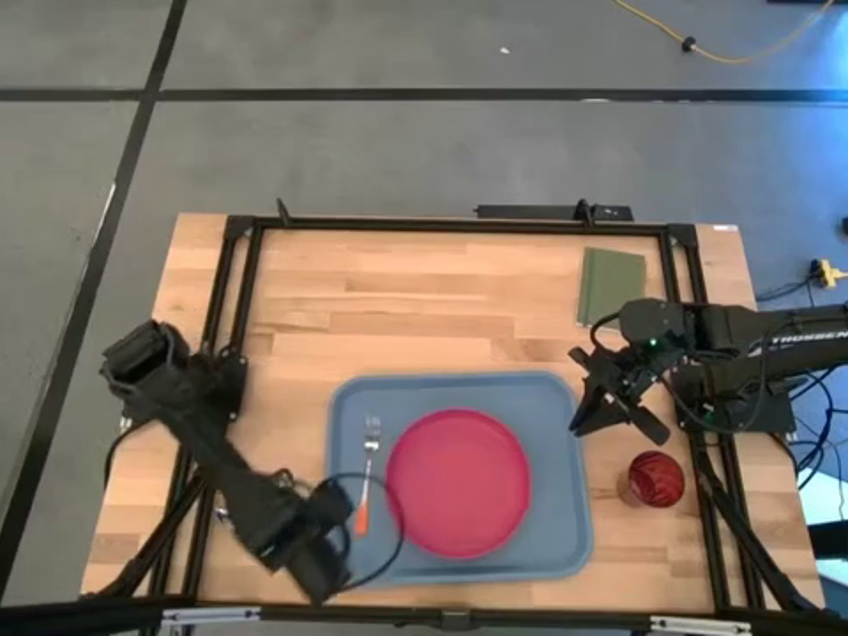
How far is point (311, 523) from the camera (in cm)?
67.7
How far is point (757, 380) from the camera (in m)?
0.887
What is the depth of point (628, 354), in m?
0.802
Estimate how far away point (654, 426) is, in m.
0.734
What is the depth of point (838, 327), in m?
0.711
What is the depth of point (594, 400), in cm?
82.9
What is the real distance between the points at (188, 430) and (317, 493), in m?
0.235
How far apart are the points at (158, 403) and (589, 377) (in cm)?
56.9
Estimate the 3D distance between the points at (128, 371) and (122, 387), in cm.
3.2
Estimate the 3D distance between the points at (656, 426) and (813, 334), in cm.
23.1
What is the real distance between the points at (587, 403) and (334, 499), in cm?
38.7
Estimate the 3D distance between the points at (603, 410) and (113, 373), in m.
0.631
